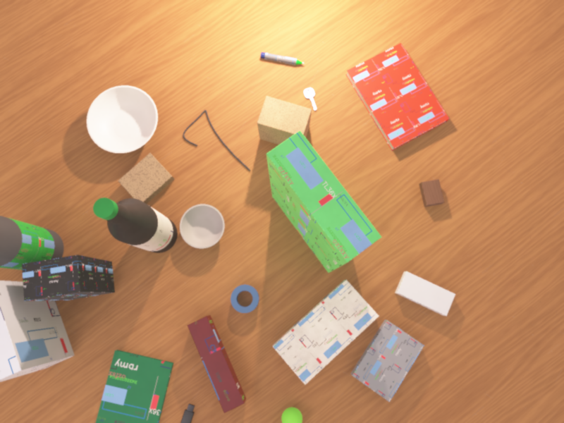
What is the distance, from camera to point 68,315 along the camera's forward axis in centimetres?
94.6

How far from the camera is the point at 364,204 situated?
98.0cm

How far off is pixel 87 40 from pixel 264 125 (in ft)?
1.56

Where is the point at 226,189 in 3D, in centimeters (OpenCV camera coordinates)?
(-11.6, -4.5, 98.9)

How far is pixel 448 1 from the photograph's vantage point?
3.481 ft

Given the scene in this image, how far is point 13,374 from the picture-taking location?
75.4 centimetres

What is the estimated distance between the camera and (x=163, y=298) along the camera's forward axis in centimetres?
95.0

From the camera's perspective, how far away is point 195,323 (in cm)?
89.7

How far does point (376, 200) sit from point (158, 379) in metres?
0.56

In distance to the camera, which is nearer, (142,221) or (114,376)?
(142,221)

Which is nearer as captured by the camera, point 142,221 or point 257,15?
point 142,221

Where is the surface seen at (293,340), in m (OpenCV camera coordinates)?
(0.022, 0.245, 0.895)

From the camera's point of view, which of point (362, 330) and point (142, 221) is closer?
point (142, 221)

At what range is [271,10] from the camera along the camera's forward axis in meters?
1.06

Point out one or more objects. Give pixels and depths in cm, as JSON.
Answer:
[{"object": "ball", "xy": [292, 416], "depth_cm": 87.3}, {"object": "book", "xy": [396, 96], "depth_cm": 100.1}]

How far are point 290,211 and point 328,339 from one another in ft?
0.83

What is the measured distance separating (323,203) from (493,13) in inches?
27.97

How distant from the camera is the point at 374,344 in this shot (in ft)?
2.98
